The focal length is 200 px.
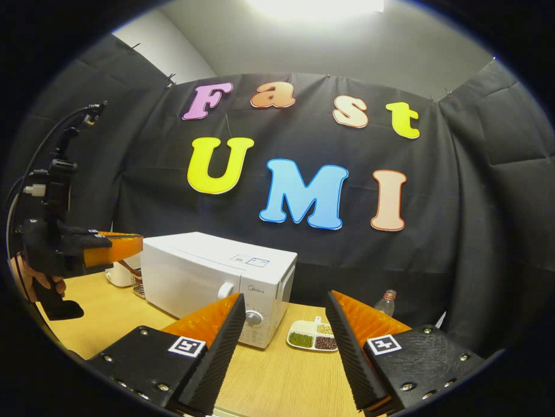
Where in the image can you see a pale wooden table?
(283, 378)

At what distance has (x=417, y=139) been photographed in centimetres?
71.3

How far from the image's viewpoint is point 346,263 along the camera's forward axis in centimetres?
72.2

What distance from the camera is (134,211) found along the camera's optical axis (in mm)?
836

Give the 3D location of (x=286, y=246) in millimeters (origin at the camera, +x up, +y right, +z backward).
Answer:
(-178, 35, -777)

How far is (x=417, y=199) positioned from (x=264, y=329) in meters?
0.80

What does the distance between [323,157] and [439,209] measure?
60.8 centimetres

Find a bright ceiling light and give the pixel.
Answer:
(313,2)

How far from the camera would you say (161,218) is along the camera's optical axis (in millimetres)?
857

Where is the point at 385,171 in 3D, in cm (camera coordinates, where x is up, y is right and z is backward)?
(18.7, 46.8, -73.0)

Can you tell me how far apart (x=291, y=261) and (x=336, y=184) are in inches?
16.75

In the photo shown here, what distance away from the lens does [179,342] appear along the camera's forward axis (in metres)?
0.06

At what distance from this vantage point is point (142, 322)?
334 mm

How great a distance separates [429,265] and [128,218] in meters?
1.53

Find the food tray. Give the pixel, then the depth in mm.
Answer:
(312, 338), 407 mm

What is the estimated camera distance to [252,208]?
816 mm

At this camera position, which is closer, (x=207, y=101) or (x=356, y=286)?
(x=356, y=286)

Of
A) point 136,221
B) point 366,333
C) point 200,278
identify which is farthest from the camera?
point 136,221

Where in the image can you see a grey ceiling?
(319, 43)

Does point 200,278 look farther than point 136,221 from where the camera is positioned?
No

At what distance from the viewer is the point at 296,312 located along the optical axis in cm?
58.4
